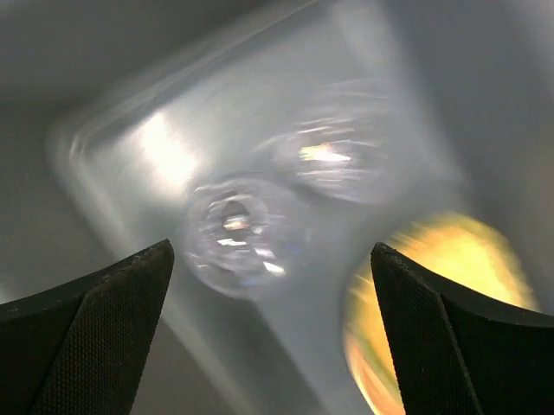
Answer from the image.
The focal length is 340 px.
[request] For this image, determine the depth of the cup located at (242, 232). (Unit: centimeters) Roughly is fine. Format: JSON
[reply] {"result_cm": 34}
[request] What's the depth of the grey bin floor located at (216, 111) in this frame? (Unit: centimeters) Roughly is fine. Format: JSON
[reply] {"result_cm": 33}
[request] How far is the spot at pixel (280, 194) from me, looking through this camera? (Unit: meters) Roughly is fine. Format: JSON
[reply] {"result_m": 0.35}
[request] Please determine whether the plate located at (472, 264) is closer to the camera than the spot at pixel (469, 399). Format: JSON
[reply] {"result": false}
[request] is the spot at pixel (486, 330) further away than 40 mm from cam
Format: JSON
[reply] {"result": true}
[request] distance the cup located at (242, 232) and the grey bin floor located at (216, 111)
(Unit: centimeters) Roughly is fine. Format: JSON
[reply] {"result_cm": 12}
